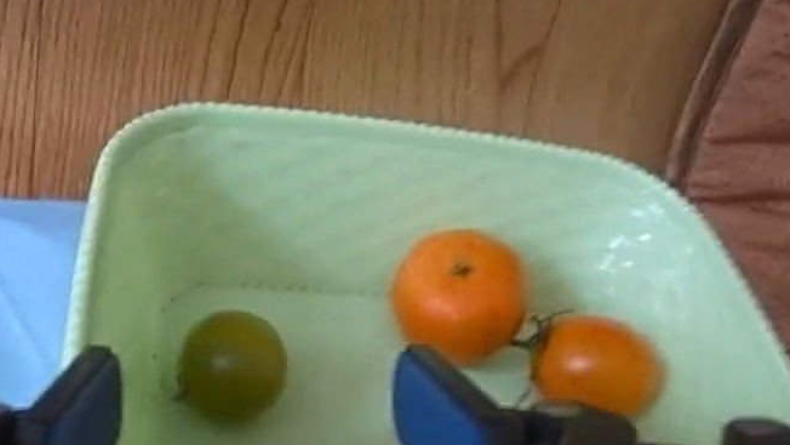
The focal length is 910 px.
Operator: What would you say the width of the green tomato at pixel (232, 354) is? A rough figure will do.
Robot: 27 mm
Operator: Between the green tomato at pixel (232, 354) and the pale green basket at pixel (292, 218), what's the distance? A rough figure will do.
Robot: 48 mm
Operator: nearer the camera? the pale green basket or the green tomato at pixel (232, 354)
Robot: the green tomato
